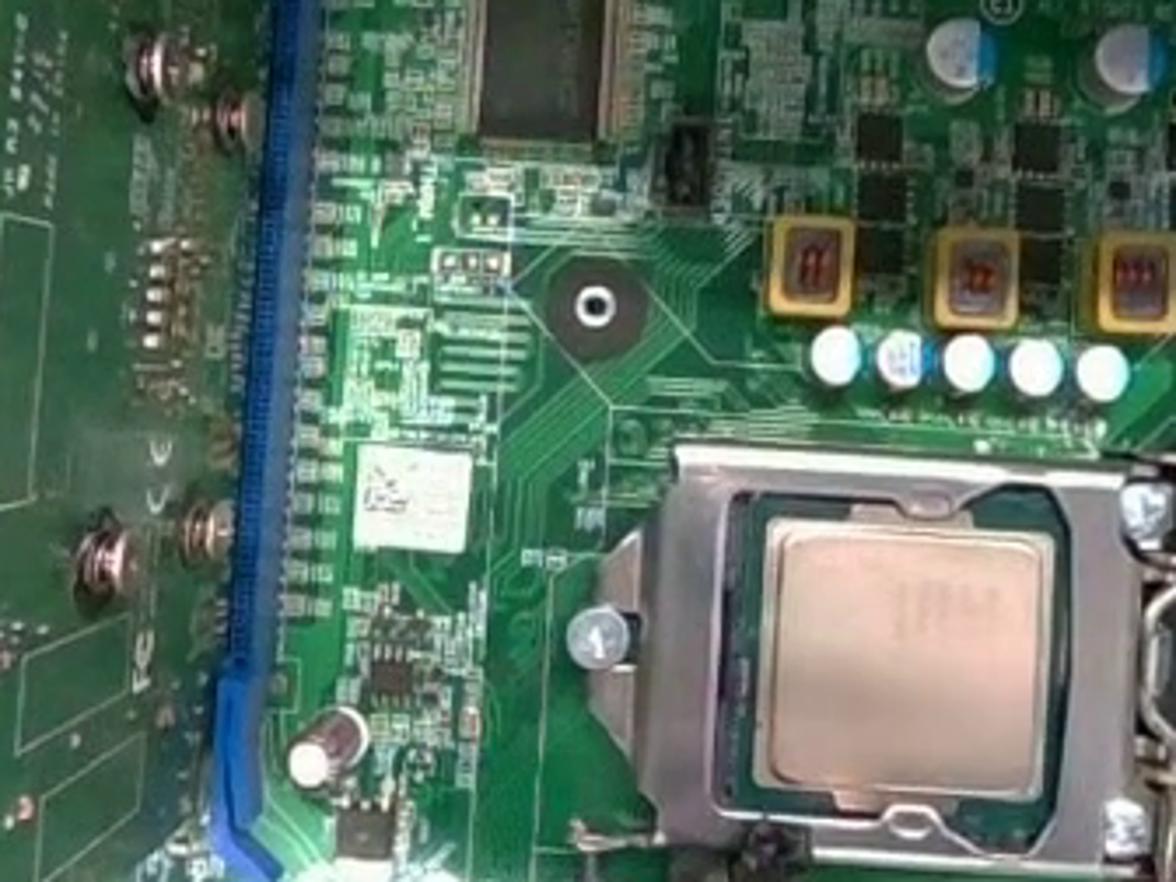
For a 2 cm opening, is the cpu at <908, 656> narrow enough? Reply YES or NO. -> NO
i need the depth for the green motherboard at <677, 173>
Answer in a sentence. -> From the lens, the green motherboard at <677, 173> is about 15.8 cm away.
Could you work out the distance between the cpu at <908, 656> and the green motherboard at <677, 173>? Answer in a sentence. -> The vector from the cpu at <908, 656> to the green motherboard at <677, 173> has a length of 6.0 cm.
